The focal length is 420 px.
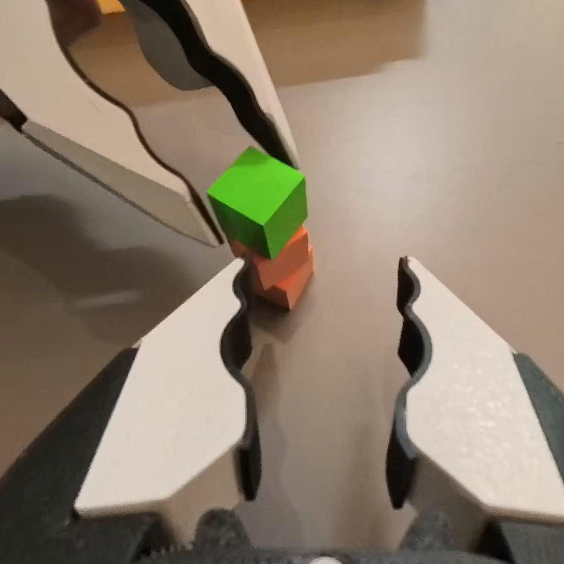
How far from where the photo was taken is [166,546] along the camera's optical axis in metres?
0.066

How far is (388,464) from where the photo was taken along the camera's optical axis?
160 millimetres

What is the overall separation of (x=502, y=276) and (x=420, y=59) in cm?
16.2

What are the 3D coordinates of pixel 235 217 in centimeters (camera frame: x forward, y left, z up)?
(15.0, 1.5, 2.3)

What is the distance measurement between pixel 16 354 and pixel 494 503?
21.9cm

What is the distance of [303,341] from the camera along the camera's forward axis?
20.1cm

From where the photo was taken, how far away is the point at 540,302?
0.197 meters

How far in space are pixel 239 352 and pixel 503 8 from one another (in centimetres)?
33.0

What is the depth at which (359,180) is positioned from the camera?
238 millimetres

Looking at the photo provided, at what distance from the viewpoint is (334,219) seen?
0.750 feet

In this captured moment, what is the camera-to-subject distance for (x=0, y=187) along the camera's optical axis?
0.256 meters

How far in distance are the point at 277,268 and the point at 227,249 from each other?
0.057 meters

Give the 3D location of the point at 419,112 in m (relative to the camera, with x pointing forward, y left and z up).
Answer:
(0.255, -0.088, 0.106)

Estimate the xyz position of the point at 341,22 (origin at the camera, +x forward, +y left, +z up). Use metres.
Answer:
(0.295, -0.045, 0.181)

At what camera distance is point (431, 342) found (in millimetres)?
91

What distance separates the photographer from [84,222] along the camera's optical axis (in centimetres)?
24.1
